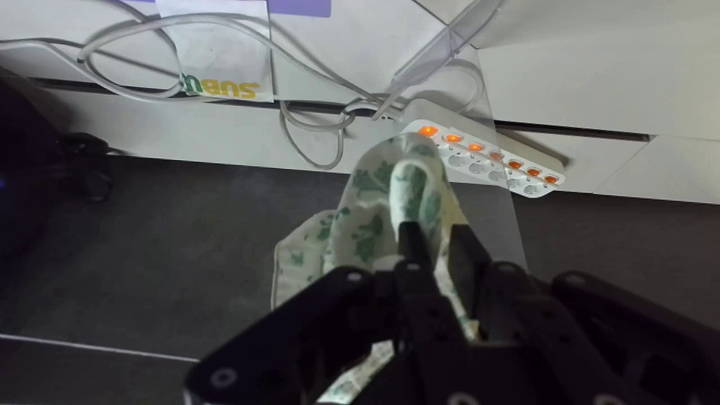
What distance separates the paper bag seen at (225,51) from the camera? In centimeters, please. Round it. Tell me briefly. The camera sees the paper bag seen at (225,51) at a depth of 52 cm.
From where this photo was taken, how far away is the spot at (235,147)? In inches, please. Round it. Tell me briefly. The spot at (235,147) sits 28 in from the camera.
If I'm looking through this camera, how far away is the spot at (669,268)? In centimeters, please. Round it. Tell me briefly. From the lens, the spot at (669,268) is about 77 cm away.
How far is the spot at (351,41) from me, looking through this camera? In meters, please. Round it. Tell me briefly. The estimated depth of the spot at (351,41) from the camera is 0.51 m.
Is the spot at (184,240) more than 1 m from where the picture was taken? no
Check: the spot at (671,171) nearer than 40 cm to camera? no
